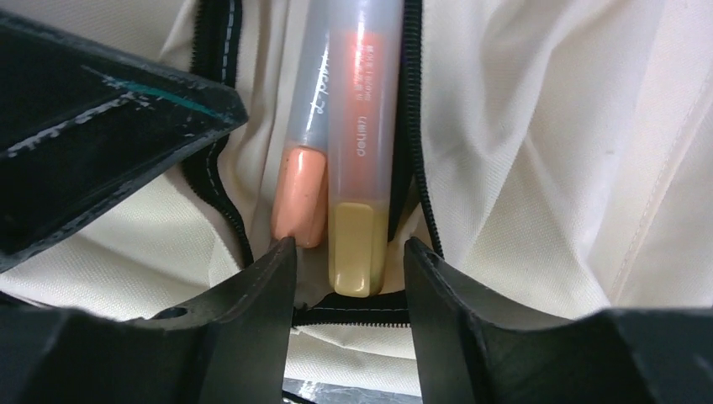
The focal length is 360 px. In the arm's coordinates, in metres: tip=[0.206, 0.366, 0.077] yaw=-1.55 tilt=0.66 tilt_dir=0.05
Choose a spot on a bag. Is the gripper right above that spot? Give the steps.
Bag: pixel (553, 147)
Where the gripper would land: (350, 244)
Offset right in the picture ≈ 0.076 m
Offset up in the picture ≈ 0.039 m
Picture right, in the arm's axes = (cos(yaw), sin(yaw)) = (cos(-1.55), sin(-1.55)) = (0.021, -1.000)
Picture up, in the arm's axes = (-sin(yaw), cos(yaw)) = (1.000, 0.021)
Move = offset right × picture right + offset up × picture up = 0.076 × (0.021, -1.000) + 0.039 × (1.000, 0.021) = (0.041, -0.075) m
Goal = tip + move = (0.206, 0.366) + (0.041, -0.075) = (0.247, 0.291) m
Length of the move = √(0.041² + (-0.075)²) = 0.085 m
Lined up (within 0.02 m)? 0.085 ≥ 0.02, so no
